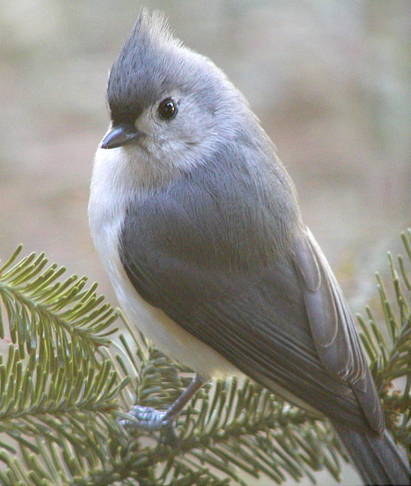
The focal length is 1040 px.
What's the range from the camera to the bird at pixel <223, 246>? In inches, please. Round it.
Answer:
10 in.
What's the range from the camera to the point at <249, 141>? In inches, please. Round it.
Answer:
11 in.
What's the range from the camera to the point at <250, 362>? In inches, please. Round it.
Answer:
10 in.
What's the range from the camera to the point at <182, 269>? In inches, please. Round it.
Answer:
10 in.
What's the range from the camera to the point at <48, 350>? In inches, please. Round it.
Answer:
9 in.
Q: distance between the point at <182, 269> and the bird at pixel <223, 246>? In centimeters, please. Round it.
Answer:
1 cm.
